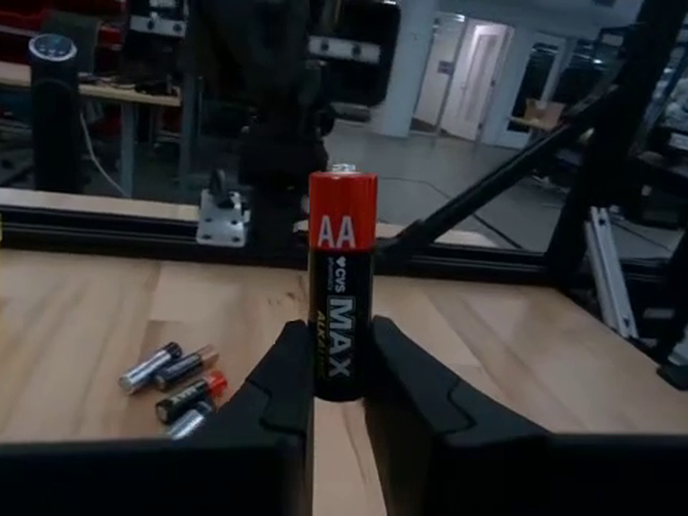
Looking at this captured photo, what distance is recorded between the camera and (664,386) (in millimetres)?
432

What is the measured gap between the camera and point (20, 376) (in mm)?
277

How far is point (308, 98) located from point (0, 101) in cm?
384.1

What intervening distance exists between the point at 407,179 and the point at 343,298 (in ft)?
13.66

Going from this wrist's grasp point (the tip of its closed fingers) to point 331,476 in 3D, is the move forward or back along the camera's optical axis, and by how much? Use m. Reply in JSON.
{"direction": "forward", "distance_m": 0.151}

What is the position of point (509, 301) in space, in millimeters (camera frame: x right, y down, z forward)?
(184, 49, 539)

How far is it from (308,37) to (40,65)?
1.29 m

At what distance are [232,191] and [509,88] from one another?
501.9cm

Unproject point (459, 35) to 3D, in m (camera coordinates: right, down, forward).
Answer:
(1.153, -2.252, 4.811)

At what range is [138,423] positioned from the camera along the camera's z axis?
0.866ft

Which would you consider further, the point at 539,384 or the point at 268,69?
the point at 539,384

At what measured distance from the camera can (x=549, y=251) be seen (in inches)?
23.60

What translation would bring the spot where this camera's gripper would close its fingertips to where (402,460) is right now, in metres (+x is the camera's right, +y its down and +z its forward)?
(0.009, 0.013, -0.034)

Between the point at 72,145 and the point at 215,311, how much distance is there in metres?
1.21

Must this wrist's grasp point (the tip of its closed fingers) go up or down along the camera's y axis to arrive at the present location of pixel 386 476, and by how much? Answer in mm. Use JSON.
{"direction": "down", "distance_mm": 19}

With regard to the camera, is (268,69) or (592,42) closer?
(268,69)

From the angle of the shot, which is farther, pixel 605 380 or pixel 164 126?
pixel 164 126

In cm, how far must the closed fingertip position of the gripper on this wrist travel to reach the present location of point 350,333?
1.5

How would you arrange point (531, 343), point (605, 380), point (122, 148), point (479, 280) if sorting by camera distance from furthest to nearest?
point (122, 148) > point (479, 280) > point (531, 343) > point (605, 380)

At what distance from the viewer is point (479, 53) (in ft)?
15.99

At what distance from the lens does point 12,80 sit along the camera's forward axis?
208.3 centimetres

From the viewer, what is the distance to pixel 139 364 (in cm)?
29.6

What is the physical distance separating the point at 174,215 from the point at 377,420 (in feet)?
1.77

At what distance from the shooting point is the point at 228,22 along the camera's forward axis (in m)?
0.25

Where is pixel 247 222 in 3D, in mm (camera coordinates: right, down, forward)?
(-113, -41, 531)

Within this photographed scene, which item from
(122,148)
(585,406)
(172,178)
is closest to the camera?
(585,406)

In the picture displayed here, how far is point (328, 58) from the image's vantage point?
0.29 m
